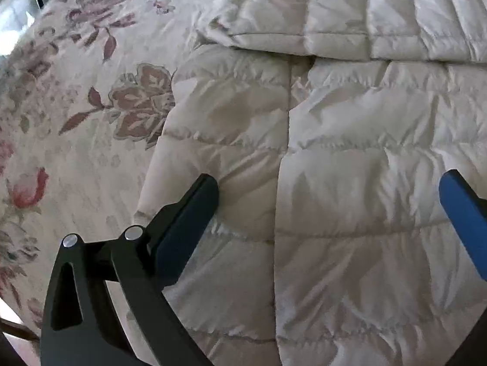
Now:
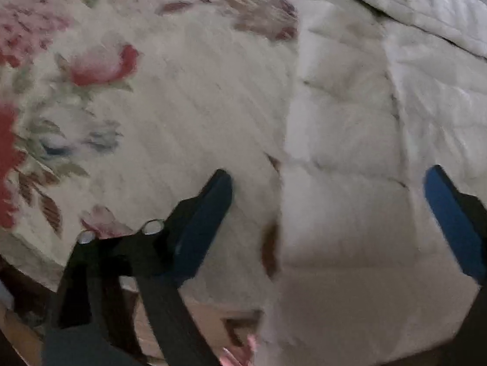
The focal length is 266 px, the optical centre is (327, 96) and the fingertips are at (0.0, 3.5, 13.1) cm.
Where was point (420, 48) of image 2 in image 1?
[360, 102]
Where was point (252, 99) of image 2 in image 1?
[118, 219]
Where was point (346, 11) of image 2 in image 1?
[229, 82]
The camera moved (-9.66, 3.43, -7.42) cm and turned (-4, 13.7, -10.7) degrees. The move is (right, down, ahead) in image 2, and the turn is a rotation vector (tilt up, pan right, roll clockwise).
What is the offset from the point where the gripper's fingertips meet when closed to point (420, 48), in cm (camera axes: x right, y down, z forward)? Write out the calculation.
Same point in image 1: (360, 102)
Lens distortion: small
Corrected for the turn = (360, 102) rotated by (4, -13.7, 10.7) degrees = (296, 84)
Parallax in x = 296 − 420 = -124 px
Pixels from centre = 296 − 327 = -31 px
Depth = (focal length × move right − pixels from centre × move ahead) ÷ parallax = (266 × (-9.66) − (-31) × (-7.42)) ÷ (-124) = (-2569.56 − 230.02) ÷ (-124) = -2799.58 ÷ (-124) = 22.6 cm
Right of the camera ≈ 8.4 cm
Down from the camera ≈ -4.3 cm
From the fingertips = (right, down, depth) − fingertips = (8.4, -4.3, 22.6) − (0.0, 3.5, 13.1) = (8.4, -7.8, 9.5) cm
Between the fingers? no
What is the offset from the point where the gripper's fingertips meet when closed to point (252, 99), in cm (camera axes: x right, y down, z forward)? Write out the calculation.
Same point in image 1: (118, 219)
Lens distortion: too large to triangulate
Estimated depth ≈ 14.4 cm
Right of the camera = (x − centre x) × depth ÷ focal length = (252 − 327) × 14.4 ÷ 266 = -4.1 cm
Down from the camera = (y − centre y) × depth ÷ focal length = (99 − 96) × 14.4 ÷ 266 = 0.2 cm
From the fingertips = (right, down, depth) − fingertips = (-4.1, 0.2, 14.4) − (0.0, 3.5, 13.1) = (-4.1, -3.3, 1.3) cm
Between the fingers? no
